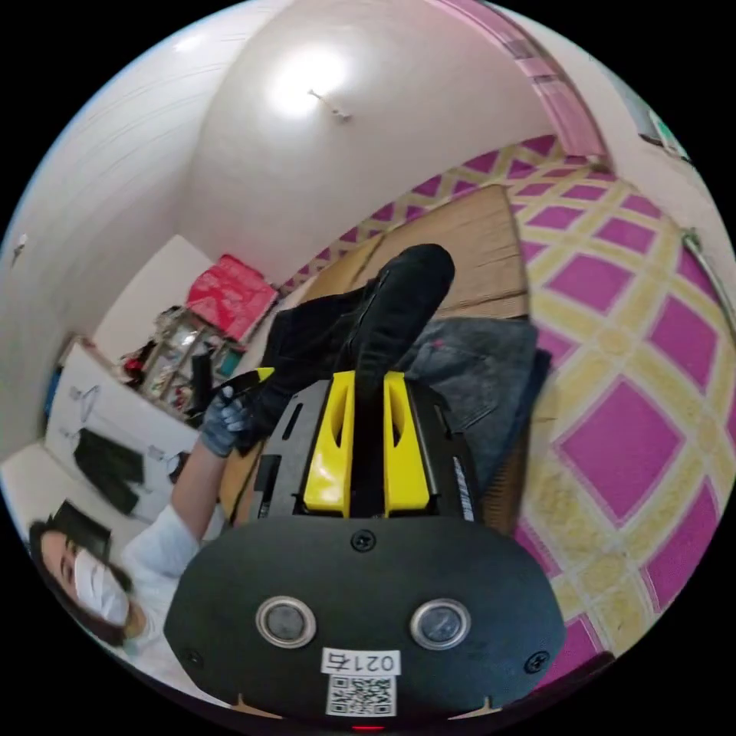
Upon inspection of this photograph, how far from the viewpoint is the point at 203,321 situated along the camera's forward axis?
2326mm

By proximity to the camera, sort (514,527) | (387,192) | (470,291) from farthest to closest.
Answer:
(387,192), (470,291), (514,527)

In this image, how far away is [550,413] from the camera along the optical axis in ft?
0.928

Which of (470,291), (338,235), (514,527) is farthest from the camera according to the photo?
(338,235)

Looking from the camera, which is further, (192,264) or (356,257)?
(192,264)

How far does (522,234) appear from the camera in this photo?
0.534 meters

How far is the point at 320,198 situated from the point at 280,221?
0.571m

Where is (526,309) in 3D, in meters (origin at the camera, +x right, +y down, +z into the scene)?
(0.355, -0.150, 0.410)

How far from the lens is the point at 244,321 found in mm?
2508

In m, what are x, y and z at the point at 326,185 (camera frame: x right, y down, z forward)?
(-0.357, -1.514, 1.332)

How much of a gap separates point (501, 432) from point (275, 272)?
2934 mm

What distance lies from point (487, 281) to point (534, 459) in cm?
48.8

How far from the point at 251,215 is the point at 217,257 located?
3.954ft

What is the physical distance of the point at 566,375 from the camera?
290 millimetres

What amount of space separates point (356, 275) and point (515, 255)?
37.90 inches

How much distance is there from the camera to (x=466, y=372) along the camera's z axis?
336 millimetres

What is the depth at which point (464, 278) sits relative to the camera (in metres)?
0.608

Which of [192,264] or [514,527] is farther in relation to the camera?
[192,264]

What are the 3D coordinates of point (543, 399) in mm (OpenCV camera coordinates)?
(294, 41, 302)

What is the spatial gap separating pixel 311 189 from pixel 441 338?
1.890 m

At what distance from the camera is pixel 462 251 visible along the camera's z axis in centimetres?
69.7

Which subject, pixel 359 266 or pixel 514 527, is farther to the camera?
pixel 359 266

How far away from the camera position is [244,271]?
2437 mm
